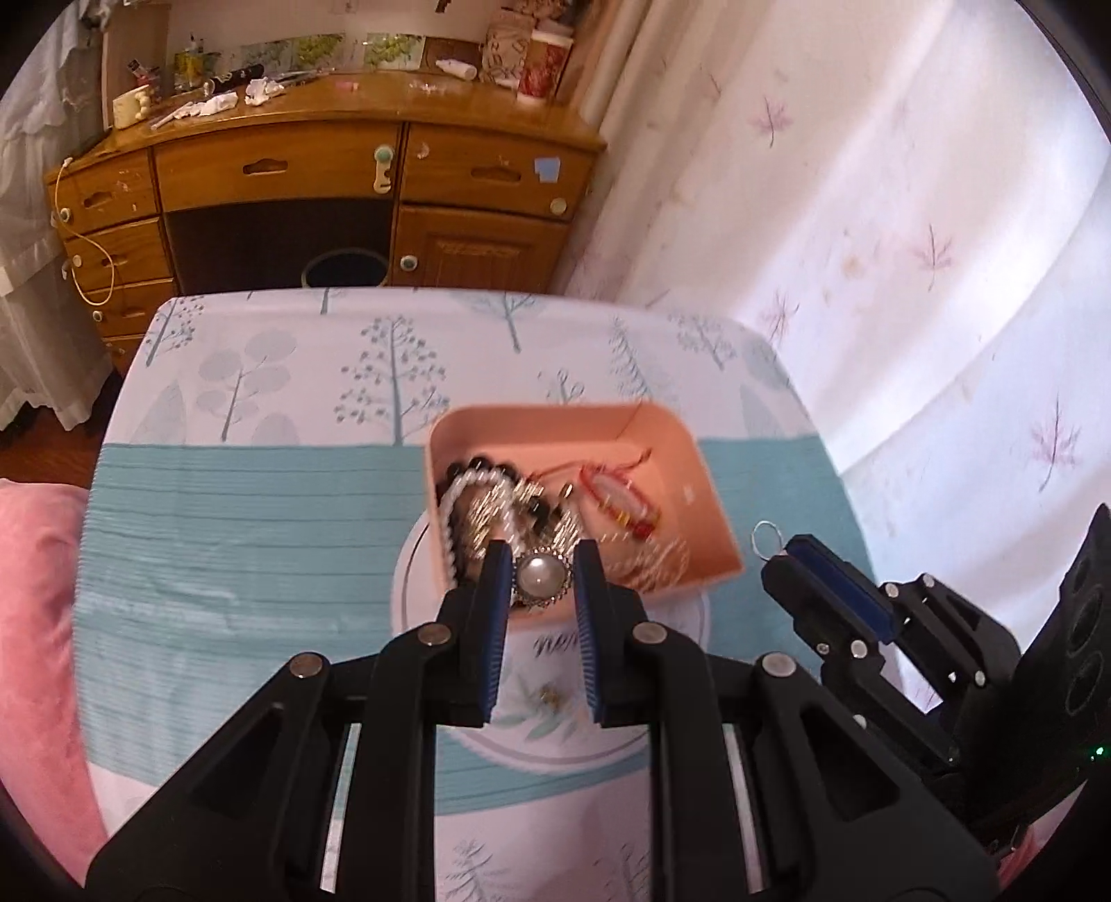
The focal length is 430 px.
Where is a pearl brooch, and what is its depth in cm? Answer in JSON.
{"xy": [540, 574], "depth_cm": 12.8}
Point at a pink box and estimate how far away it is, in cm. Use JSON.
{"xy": [667, 445], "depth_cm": 30.4}
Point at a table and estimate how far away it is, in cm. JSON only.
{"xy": [230, 528], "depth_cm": 20.5}
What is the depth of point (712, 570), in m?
0.258
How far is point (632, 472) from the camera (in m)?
0.315
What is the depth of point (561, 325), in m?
0.389
